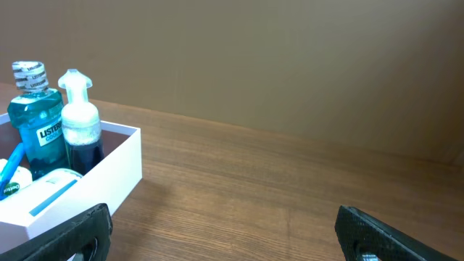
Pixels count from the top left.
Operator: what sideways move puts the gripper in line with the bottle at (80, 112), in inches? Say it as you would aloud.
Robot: eight inches left
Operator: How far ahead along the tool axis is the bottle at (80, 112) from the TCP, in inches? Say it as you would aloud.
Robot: eight inches
